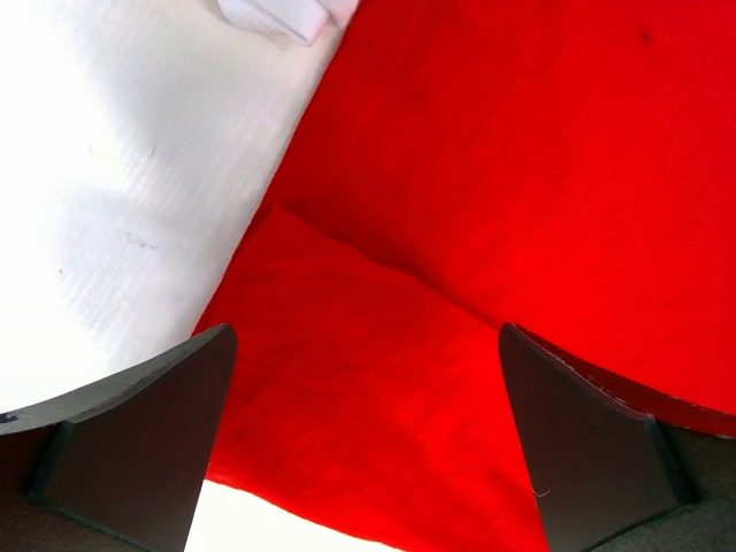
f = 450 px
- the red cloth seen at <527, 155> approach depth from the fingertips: 0.081 meters.
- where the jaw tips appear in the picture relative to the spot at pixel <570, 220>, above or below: Below.
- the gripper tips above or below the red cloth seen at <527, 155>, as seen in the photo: Below.
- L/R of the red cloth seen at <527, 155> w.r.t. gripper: Right.
